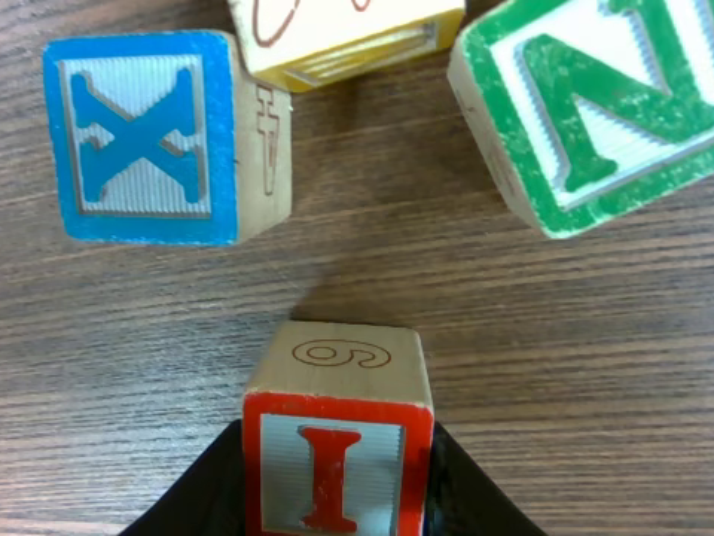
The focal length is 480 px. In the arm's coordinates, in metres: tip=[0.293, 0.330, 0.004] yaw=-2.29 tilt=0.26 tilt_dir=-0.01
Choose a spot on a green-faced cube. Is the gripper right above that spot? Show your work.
Green-faced cube: pixel (619, 94)
Spot straight below the gripper: (334, 443)
Offset right in the picture: about 0.038 m
Offset up in the picture: about 0.063 m
Picture right, in the arm's axes = (cos(yaw), sin(yaw)) = (cos(-2.29), sin(-2.29)) = (-0.659, -0.752)
Picture up, in the arm's axes = (-sin(yaw), cos(yaw)) = (0.752, -0.659)
Move = offset right * picture right + offset up * picture up = 0.038 * (-0.659, -0.752) + 0.063 * (0.752, -0.659) = (0.022, -0.070) m
Goal = tip + move = (0.293, 0.330) + (0.022, -0.070) = (0.315, 0.260) m
Length of the move = sqrt(0.022^2 + (-0.070)^2) = 0.073 m
Lined up (within 0.02 m)? 0.073 >= 0.02, so no
